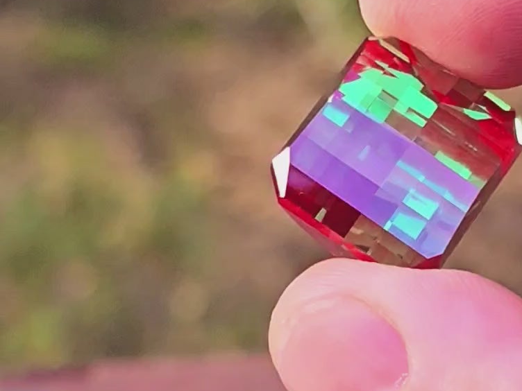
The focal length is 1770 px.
1. How far back from the lens is the surface at (x=405, y=154)?
15 centimeters
2. Work out how far the surface at (x=309, y=376) is from the camera's viewpoint.
14 centimeters
3. Compute the depth of the faceted gemstone near (x=395, y=158) in camera coordinates.
15 centimeters
4. The surface at (x=373, y=217) is how far from the camera?
15 centimeters
5. What is the direct line distance between the surface at (x=309, y=376) and the faceted gemstone near (x=395, y=158)?
2 centimeters
6. Is the camera more than 6.7 centimeters away from the surface at (x=317, y=350)?
Yes
7. In the actual world, the surface at (x=317, y=350) is how far from the surface at (x=405, y=154)?
2 centimeters
